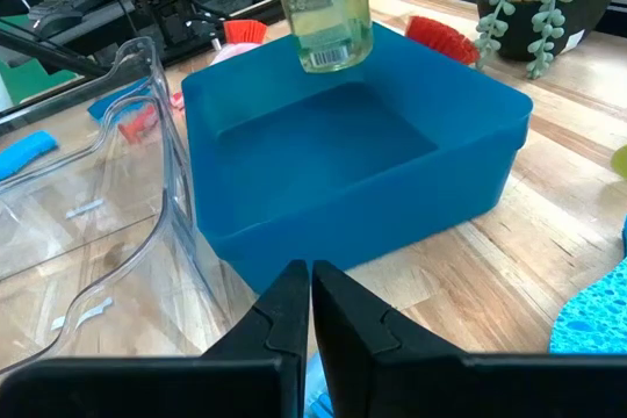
If something were placed exactly halfway between the blue sponge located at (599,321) and the soap bottle located at (331,22), would it appear to the right of the blue sponge?
A) yes
B) no
Answer:
B
If the image were flipped vertically, which would be further left, the blue sponge or the soap bottle located at (331,22)?
A) the blue sponge
B) the soap bottle
Answer:
B
A robot reported the blue sponge as the less distant object compared with the soap bottle located at (331,22). Was that report accurate?
A) no
B) yes
Answer:
B
